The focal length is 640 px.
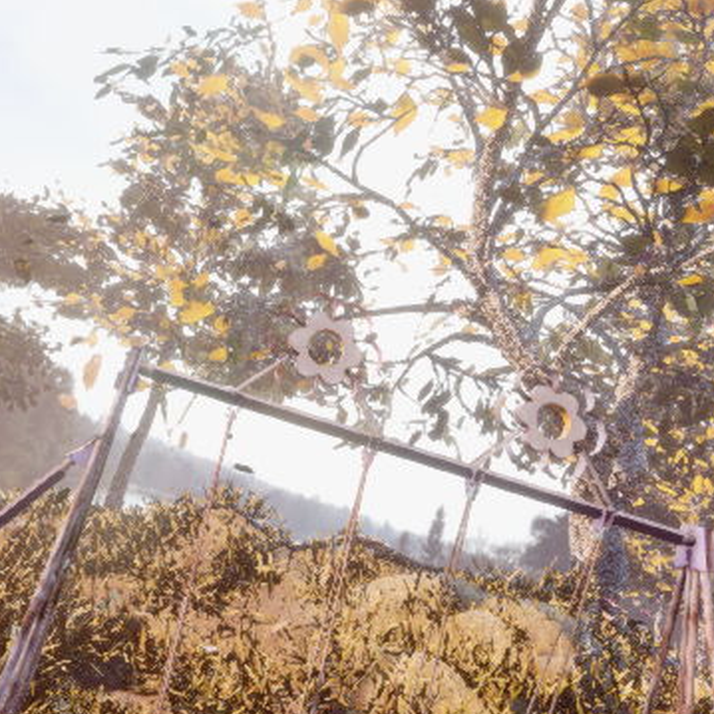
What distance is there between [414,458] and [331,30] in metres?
15.4

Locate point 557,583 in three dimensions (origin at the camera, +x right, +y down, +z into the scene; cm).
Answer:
(665, 756, 2357)

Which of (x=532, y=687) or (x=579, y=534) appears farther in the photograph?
(x=579, y=534)

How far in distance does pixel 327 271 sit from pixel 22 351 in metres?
20.4

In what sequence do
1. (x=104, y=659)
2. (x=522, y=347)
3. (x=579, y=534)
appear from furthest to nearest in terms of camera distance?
1. (x=579, y=534)
2. (x=522, y=347)
3. (x=104, y=659)

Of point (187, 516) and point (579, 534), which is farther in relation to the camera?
point (579, 534)

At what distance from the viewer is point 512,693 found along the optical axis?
576 inches

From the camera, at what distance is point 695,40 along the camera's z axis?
51.3ft

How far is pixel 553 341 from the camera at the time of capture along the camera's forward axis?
36.9 metres

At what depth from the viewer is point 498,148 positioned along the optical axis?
20439 mm

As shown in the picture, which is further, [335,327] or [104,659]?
[104,659]

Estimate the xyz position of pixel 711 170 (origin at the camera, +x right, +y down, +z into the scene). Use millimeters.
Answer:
(7922, -4338, 15124)

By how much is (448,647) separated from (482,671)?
101 centimetres

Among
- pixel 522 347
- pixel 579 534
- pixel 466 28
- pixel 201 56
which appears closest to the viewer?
pixel 201 56

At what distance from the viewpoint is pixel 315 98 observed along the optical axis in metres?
13.9

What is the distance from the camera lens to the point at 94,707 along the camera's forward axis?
13.0m

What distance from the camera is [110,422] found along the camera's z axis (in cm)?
558

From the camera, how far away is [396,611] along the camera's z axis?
16.5 metres

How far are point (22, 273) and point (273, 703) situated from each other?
1094 cm

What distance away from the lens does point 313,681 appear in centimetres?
1401

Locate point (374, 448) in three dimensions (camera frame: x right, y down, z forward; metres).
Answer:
(0.14, 0.86, 6.43)

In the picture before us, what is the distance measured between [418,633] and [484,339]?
896cm

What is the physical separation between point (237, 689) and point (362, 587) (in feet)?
17.4
